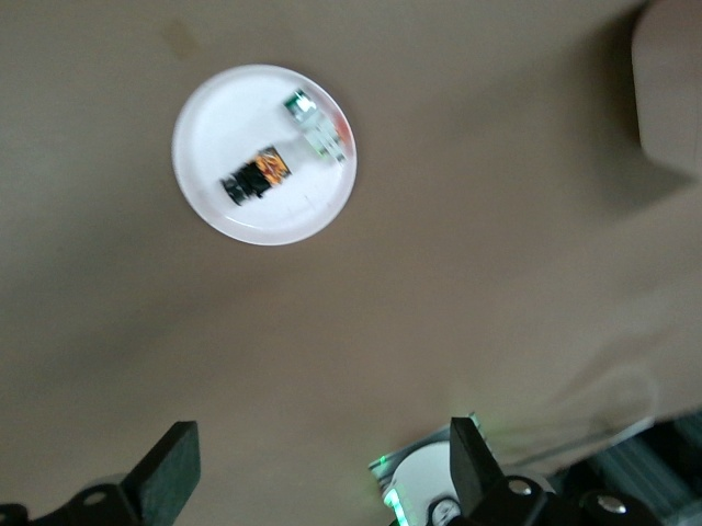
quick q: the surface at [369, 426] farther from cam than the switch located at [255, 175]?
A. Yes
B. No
A
